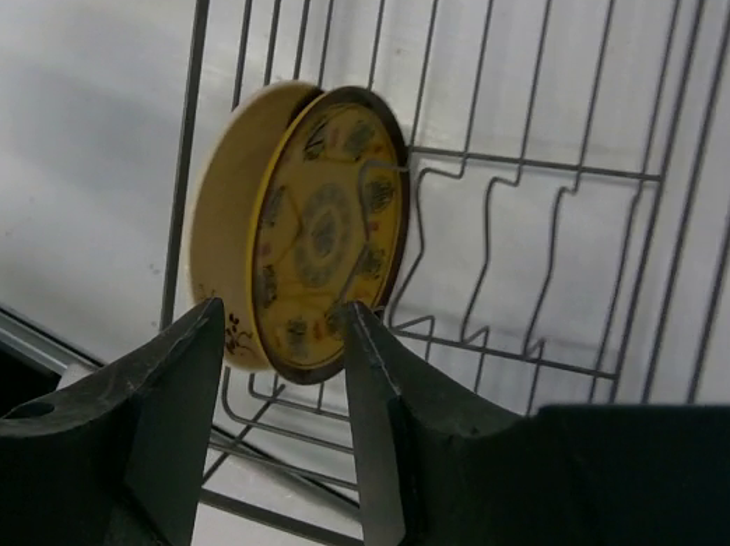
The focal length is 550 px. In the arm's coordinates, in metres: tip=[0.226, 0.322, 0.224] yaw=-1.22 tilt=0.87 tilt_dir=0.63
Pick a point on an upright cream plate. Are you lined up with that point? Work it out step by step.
Upright cream plate: pixel (224, 240)
Spot straight below the gripper: (391, 262)
Offset right in the picture ~ -0.049 m
Offset up in the picture ~ 0.016 m
Picture right, in the arm's axes = (cos(yaw), sin(yaw)) = (cos(-1.22), sin(-1.22)) = (0.344, -0.939)
Picture up, in the arm's axes = (-sin(yaw), cos(yaw)) = (0.939, 0.344)
Move = offset right * picture right + offset up * picture up = -0.049 * (0.344, -0.939) + 0.016 * (0.939, 0.344) = (-0.002, 0.052) m
New position = tip + move = (0.226, 0.322) + (-0.002, 0.052) = (0.224, 0.374) m
Distance to move = sqrt((-0.002)**2 + 0.052**2) = 0.052 m
Lined up (within 0.02 m)? 0.052 >= 0.02, so no
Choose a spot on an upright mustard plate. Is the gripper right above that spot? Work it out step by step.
Upright mustard plate: pixel (329, 247)
Spot straight below the gripper: (391, 262)
Offset right in the picture ~ -0.022 m
Offset up in the picture ~ 0.010 m
Picture right, in the arm's axes = (cos(yaw), sin(yaw)) = (cos(-1.22), sin(-1.22)) = (0.344, -0.939)
Picture up, in the arm's axes = (-sin(yaw), cos(yaw)) = (0.939, 0.344)
Move = offset right * picture right + offset up * picture up = -0.022 * (0.344, -0.939) + 0.010 * (0.939, 0.344) = (0.002, 0.024) m
New position = tip + move = (0.226, 0.322) + (0.002, 0.024) = (0.228, 0.346) m
Distance to move = sqrt(0.002**2 + 0.024**2) = 0.024 m
Lined up (within 0.02 m)? 0.024 >= 0.02, so no
